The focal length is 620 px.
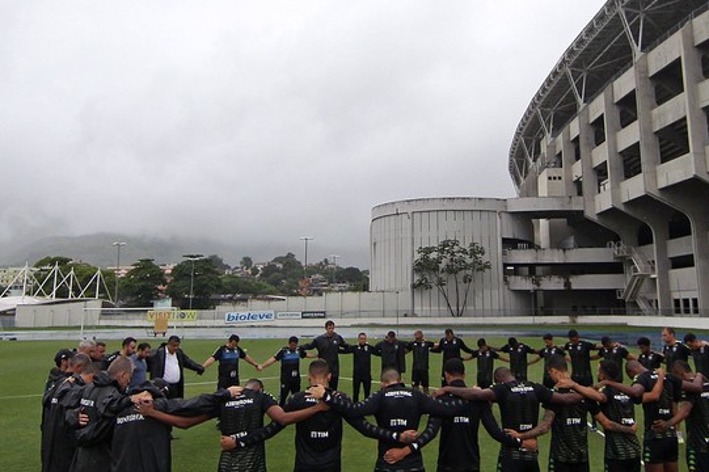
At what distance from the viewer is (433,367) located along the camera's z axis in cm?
2630

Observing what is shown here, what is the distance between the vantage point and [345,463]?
11.5m

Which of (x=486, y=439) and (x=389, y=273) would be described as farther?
(x=389, y=273)

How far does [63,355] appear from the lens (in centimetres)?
1009

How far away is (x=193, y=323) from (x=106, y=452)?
58603 mm

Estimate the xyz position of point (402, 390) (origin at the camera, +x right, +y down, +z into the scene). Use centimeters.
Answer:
(54, 158, 653)

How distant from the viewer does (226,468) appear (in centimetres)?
641

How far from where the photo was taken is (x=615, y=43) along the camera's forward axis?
52.1 meters

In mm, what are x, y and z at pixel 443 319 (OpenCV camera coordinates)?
(10130, 9139, 68546)

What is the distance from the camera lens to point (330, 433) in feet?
20.8

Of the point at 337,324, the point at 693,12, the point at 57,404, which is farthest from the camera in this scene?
the point at 337,324

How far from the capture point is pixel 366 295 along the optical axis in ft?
248

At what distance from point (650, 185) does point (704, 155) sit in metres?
6.64

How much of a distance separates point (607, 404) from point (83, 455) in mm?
5439

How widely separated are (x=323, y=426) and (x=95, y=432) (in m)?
2.20

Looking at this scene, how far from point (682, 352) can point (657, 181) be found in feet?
138

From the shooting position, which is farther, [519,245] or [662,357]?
[519,245]

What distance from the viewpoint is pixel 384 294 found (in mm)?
76815

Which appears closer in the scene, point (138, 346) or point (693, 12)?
point (138, 346)

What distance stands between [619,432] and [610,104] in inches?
2059

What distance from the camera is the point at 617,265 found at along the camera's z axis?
68.7 metres

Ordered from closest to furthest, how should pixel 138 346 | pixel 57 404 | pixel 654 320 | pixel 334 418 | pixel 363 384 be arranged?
pixel 334 418 → pixel 57 404 → pixel 138 346 → pixel 363 384 → pixel 654 320

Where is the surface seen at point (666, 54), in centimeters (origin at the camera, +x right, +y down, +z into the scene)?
(2361, -1375, 4276)
